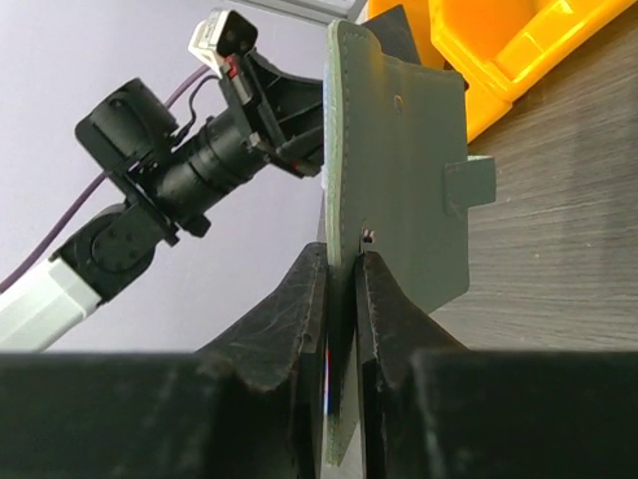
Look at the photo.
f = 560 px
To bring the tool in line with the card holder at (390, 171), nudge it right.
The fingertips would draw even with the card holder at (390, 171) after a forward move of 24 millimeters.
